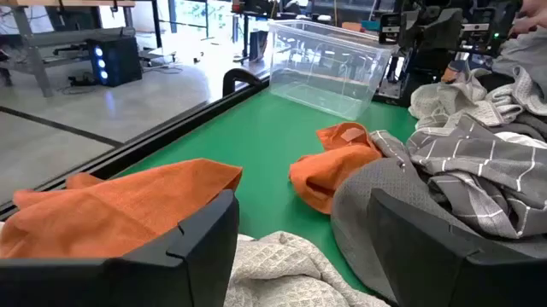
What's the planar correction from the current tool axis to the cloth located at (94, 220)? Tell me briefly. You'd move 13.2 centimeters left and 4.8 centimeters down.
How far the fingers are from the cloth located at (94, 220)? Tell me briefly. About 15.3 centimeters.
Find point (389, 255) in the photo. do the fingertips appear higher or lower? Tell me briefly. In the photo, the fingertips appear higher than point (389, 255).
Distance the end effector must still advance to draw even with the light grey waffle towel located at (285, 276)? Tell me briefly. About 6.6 centimeters along the axis.
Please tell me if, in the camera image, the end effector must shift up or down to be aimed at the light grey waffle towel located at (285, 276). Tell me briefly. Should be down.
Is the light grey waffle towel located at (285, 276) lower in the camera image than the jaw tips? Yes.
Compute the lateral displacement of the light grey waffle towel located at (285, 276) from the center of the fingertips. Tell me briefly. Roughly 0.3 centimeters left.
